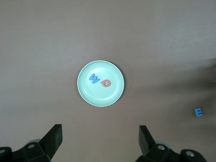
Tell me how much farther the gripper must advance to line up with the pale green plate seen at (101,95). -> Around 41.9 centimeters to go.
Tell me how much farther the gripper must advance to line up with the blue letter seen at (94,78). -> Around 41.3 centimeters to go.
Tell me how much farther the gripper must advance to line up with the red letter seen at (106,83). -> Around 41.3 centimeters to go.
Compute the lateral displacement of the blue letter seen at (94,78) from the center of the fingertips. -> Something like 5.3 centimeters left.
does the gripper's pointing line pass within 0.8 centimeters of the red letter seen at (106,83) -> no
